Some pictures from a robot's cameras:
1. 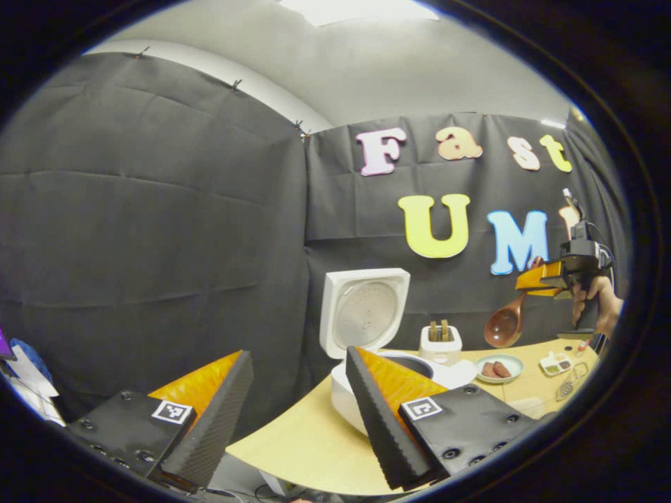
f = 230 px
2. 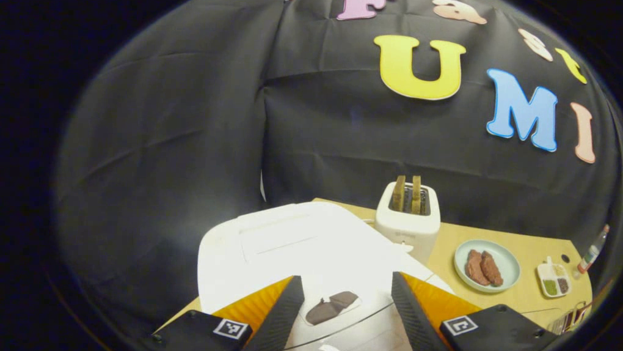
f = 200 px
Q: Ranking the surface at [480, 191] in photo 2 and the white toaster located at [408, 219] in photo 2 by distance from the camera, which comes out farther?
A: The surface at [480, 191] in photo 2
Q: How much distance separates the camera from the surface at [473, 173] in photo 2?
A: 51.2 centimeters
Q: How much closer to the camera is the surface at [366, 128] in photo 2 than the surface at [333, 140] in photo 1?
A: 65.3 centimeters
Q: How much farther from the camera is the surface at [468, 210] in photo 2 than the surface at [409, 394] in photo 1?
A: 45.9 centimeters
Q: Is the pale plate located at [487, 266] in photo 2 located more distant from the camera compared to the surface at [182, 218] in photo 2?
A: No
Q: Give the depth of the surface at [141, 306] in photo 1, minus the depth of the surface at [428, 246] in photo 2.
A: 14.2 centimeters
